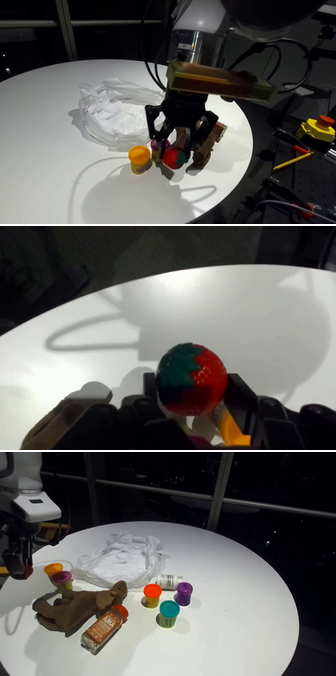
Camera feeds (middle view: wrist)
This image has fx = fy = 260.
(1) Test: the red toy strawberry at x=192, y=380 width greater than 6 cm? Return a boolean.
Solution: False
(2) Guess how far the red toy strawberry at x=192, y=380 is from the lens. (in cm) Number only.
Solution: 14.5
